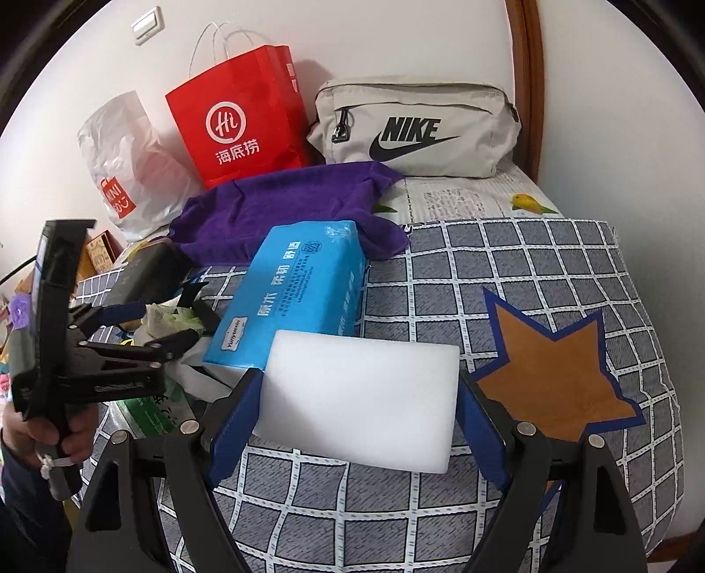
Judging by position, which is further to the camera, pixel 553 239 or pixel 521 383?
pixel 553 239

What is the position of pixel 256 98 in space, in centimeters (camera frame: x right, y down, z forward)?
(-17.1, -33.7, 33.9)

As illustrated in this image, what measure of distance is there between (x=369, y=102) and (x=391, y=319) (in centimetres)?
35.1

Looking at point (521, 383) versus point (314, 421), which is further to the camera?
point (521, 383)

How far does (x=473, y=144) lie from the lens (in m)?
0.349

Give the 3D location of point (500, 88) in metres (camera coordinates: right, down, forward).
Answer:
(0.244, -0.362, 0.311)

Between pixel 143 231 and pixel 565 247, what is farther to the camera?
pixel 143 231

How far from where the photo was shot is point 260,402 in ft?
0.327

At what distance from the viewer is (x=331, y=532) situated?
4.34 inches

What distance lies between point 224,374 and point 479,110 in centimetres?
48.7

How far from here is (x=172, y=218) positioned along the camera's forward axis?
0.456 m

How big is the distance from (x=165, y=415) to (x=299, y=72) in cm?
60.9

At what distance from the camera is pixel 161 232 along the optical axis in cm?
46.6

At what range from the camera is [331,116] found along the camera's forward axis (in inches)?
15.21

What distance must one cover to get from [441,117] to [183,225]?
45.6 centimetres

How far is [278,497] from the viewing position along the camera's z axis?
14.2 cm

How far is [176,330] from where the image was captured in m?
0.183
